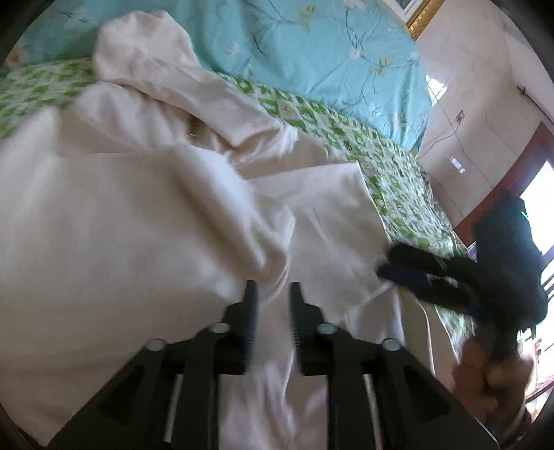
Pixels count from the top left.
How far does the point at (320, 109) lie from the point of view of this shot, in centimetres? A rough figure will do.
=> 38
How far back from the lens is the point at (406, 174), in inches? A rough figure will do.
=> 21
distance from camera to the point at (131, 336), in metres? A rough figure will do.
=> 0.10
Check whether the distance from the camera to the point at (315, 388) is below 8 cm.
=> No
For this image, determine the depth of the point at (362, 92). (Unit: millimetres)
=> 427
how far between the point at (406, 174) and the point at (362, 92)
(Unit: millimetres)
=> 268
